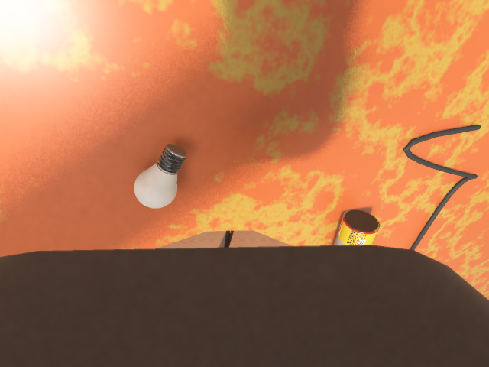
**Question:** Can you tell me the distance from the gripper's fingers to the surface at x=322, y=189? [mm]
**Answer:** 155 millimeters away.

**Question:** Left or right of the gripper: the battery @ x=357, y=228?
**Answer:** It's right for the battery @ x=357, y=228.

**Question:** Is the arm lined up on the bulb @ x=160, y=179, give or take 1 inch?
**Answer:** No

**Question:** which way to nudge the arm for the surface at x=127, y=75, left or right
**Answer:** Left!

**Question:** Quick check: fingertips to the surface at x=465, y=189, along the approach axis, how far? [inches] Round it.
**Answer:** Approx. 8 inches.

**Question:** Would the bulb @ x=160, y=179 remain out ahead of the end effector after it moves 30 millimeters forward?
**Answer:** Yes

